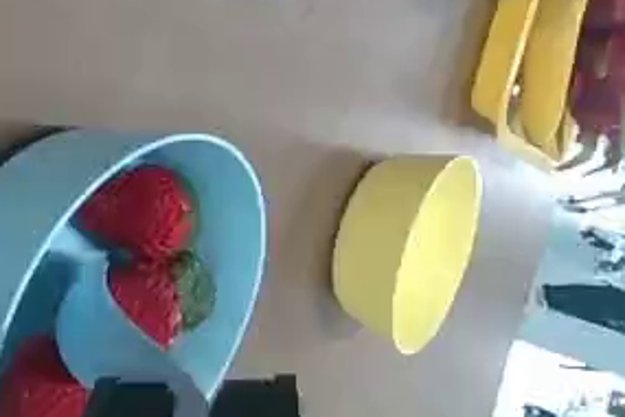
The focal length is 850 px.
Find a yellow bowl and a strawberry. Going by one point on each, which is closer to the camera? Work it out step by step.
Yellow bowl: at (406, 235), depth ≈ 43.9 cm
Strawberry: at (139, 213), depth ≈ 27.2 cm
Depths: 27.2 < 43.9
Closer: strawberry
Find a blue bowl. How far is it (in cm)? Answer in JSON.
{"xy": [12, 257], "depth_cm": 21.8}
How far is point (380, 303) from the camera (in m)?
0.450
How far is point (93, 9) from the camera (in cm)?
27.2
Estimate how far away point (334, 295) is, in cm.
49.1
